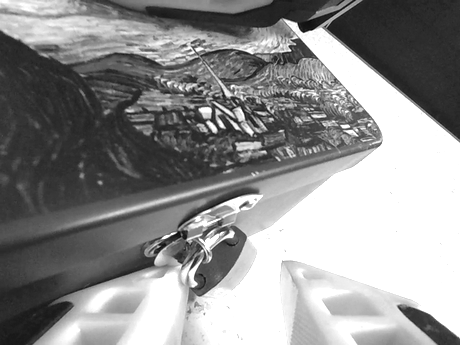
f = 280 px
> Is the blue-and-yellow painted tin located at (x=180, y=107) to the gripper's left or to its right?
Left.
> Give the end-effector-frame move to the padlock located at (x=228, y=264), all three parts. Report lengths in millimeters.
Left 1 mm, up 10 mm and back 6 mm.
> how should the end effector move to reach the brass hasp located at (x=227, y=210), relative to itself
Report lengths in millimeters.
Left 2 mm, up 32 mm and back 9 mm.
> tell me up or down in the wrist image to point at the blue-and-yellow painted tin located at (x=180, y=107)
Up.
